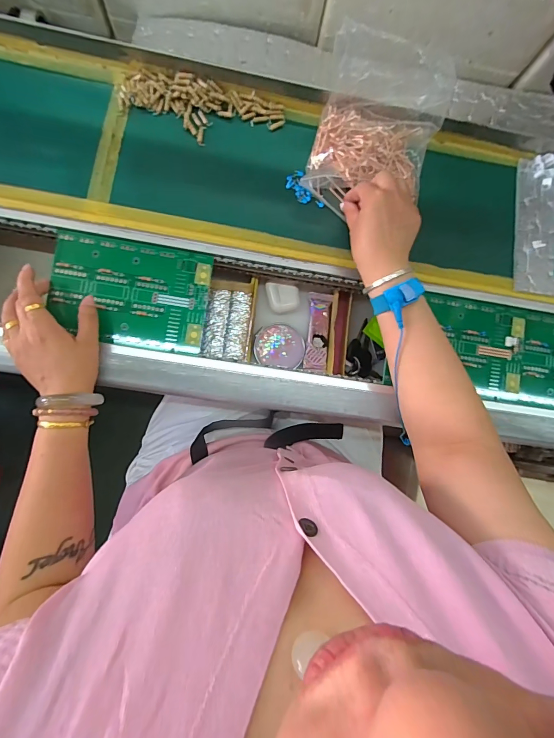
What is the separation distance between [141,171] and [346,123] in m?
0.247

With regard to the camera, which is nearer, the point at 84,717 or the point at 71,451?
the point at 84,717

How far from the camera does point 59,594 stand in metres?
0.225

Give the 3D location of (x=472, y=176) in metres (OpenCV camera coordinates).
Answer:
(0.263, -0.260, 0.487)

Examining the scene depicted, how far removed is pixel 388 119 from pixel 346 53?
0.273ft

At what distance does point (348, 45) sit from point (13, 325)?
449mm

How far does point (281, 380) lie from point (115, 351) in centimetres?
19.1

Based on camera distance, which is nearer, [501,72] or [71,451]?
[71,451]

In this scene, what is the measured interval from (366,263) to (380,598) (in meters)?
0.309

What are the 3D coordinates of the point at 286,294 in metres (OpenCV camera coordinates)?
(0.013, -0.104, 0.502)

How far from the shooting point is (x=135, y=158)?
16.61 inches

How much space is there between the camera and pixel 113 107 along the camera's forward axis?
423 millimetres

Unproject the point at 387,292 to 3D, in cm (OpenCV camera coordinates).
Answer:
(11.4, -7.9, 37.4)

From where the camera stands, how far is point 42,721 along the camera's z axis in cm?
16.9

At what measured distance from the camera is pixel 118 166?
0.418 m

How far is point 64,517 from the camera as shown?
359mm

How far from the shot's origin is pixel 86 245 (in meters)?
0.418

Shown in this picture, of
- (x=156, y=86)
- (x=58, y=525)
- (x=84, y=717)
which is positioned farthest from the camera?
(x=156, y=86)

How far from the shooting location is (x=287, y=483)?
29.6 cm

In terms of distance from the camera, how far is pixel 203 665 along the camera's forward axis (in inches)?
7.26

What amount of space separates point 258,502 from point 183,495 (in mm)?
57

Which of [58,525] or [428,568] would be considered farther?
[58,525]

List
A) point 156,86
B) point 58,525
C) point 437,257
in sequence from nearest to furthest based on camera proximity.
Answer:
point 58,525 → point 156,86 → point 437,257
